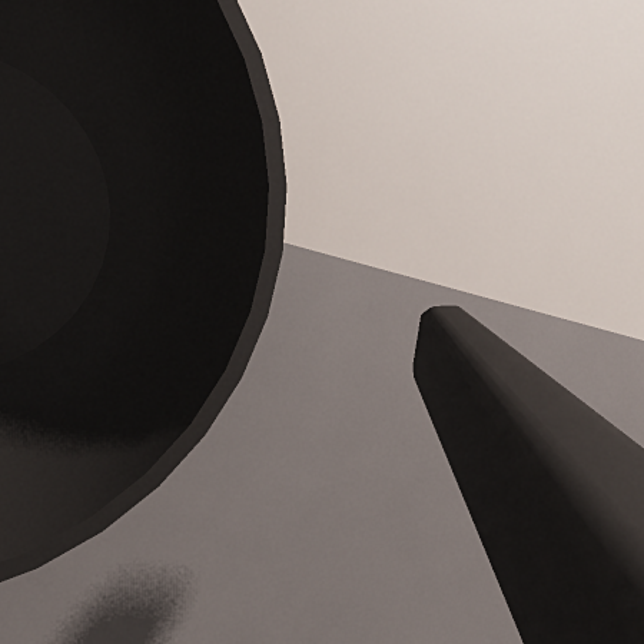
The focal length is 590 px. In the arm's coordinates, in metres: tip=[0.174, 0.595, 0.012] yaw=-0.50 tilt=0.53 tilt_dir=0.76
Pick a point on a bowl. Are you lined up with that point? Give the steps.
Bowl: at (33, 235)
Where the gripper would land: (180, 350)
Gap right in the picture ≈ -0.028 m
Gap up in the picture ≈ 0.024 m
Picture right, in the arm's axes = (cos(yaw), sin(yaw)) = (cos(-0.50), sin(-0.50)) = (0.878, -0.479)
Picture up, in the arm's axes = (-sin(yaw), cos(yaw)) = (0.479, 0.878)
Move = gap right * picture right + gap up * picture up = -0.028 * (0.878, -0.479) + 0.024 * (0.479, 0.878) = (-0.013, 0.034) m
Target = tip + move = (0.174, 0.595) + (-0.013, 0.034) = (0.161, 0.629) m
Distance to move = sqrt((-0.013)^2 + 0.034^2) = 0.036 m
Lined up (within 0.02 m)? 0.036 >= 0.02, so no
